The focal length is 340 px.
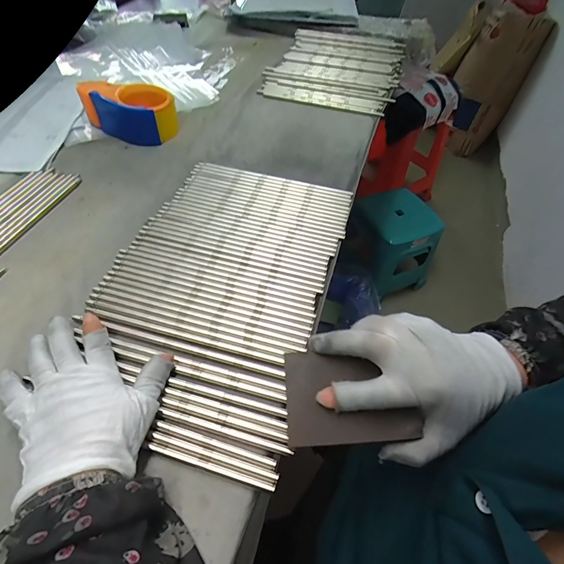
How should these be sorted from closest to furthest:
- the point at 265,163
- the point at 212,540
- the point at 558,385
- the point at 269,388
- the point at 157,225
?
the point at 558,385
the point at 212,540
the point at 269,388
the point at 157,225
the point at 265,163

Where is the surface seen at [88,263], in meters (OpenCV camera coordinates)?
(-0.215, -0.021, 0.374)

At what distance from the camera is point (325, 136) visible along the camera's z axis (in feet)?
1.837

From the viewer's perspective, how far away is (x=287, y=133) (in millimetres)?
565

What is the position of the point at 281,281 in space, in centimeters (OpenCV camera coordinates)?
(-0.1, 0.0, 36.2)

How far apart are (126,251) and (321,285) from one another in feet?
0.735

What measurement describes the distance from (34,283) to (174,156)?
259 mm

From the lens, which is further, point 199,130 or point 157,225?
point 199,130

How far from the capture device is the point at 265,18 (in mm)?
807

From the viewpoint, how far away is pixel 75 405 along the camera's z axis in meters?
0.245

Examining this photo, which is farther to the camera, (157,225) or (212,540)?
(157,225)

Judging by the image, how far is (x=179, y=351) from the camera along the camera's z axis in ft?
1.010

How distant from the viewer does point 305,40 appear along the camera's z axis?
30.77 inches

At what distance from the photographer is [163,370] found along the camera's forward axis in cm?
28.2

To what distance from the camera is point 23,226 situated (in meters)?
0.407

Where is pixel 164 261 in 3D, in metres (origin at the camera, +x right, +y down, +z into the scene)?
(-0.131, -0.023, 0.376)

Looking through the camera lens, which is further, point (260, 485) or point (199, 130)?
point (199, 130)

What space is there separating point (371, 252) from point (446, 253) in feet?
2.893

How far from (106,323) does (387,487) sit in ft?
0.963

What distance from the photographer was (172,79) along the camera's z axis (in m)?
0.639

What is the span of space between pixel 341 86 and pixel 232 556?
71.6 centimetres

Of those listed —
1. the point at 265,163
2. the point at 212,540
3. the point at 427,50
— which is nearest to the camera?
the point at 212,540

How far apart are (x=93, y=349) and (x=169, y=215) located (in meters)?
0.198
